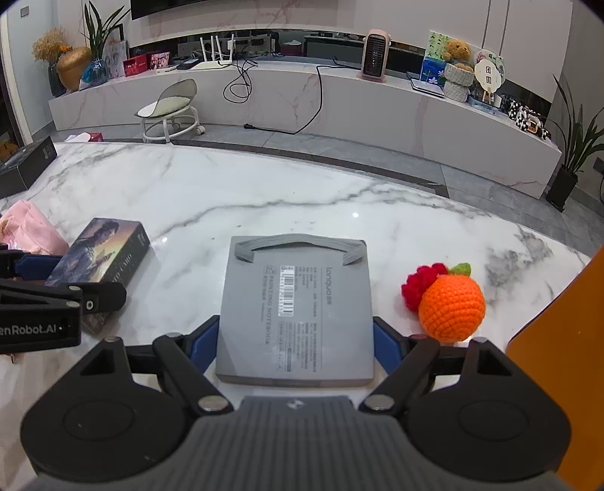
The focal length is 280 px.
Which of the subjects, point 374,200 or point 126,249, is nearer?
point 126,249

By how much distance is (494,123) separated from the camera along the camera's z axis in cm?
90.7

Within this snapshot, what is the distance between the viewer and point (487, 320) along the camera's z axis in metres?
0.17

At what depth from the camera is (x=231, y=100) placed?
3.908 ft

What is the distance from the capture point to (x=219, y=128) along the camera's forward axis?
4.214 feet

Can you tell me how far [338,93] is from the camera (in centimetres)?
105.8

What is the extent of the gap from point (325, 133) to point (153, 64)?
1233mm

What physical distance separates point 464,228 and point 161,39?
1.90 metres

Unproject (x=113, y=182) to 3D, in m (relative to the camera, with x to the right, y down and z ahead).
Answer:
(-0.212, -0.084, 0.270)

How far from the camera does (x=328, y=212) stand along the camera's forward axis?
23.7 cm

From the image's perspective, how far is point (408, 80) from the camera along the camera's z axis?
3.628ft

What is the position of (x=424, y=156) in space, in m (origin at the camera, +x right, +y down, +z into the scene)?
(0.579, -0.447, 1.144)

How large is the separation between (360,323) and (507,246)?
20.4cm

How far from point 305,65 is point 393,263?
1.28 m

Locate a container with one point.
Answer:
(559, 363)

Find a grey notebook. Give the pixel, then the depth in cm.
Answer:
(298, 302), 12.9 cm

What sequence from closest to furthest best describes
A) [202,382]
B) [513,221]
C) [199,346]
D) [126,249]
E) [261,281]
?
1. [202,382]
2. [199,346]
3. [261,281]
4. [126,249]
5. [513,221]

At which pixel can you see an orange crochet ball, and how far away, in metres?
(449, 302), 0.139 metres

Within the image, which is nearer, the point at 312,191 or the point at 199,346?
the point at 199,346

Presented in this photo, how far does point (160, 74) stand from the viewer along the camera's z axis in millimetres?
1176
